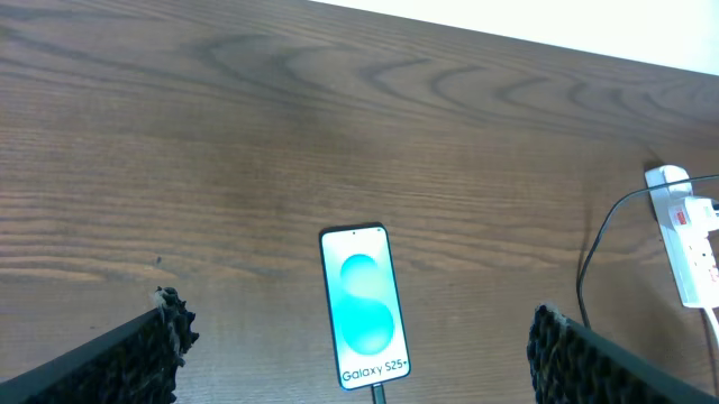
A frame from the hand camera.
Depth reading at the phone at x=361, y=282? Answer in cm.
38.0 centimeters
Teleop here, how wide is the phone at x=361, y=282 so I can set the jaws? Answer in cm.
7.3 centimeters
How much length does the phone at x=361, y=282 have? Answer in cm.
15.8 centimeters
